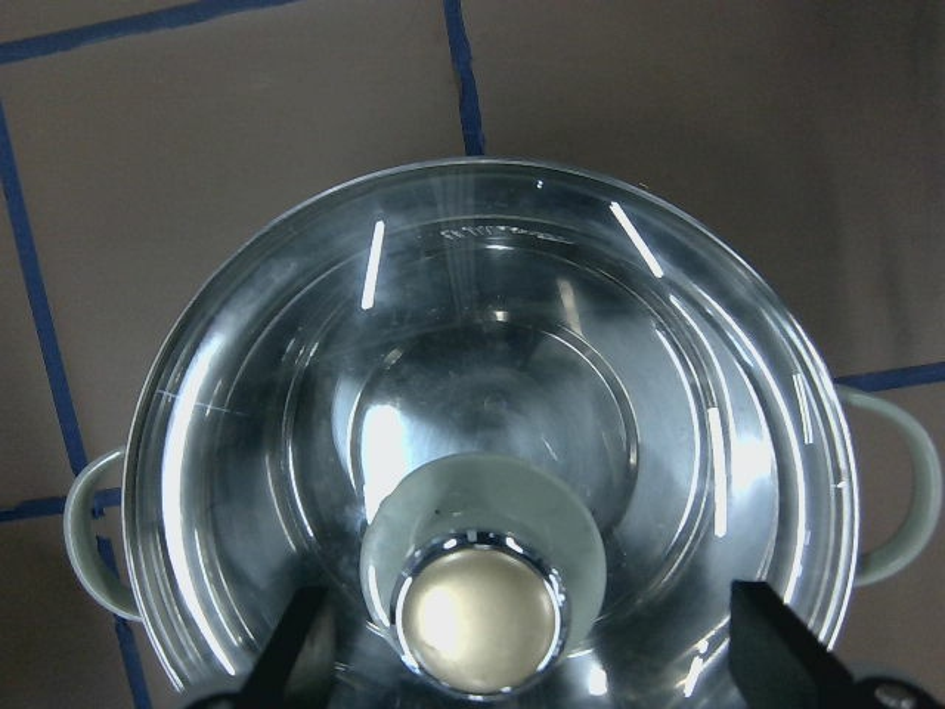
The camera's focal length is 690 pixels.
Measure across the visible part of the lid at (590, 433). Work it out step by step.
Physical size ~ 23.6 cm
Opposite edges: (132, 433), (846, 433)
Size in the image = 846 - 132 = 714 px
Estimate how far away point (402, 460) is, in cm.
32.6
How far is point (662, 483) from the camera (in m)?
0.314
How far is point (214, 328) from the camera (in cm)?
22.9
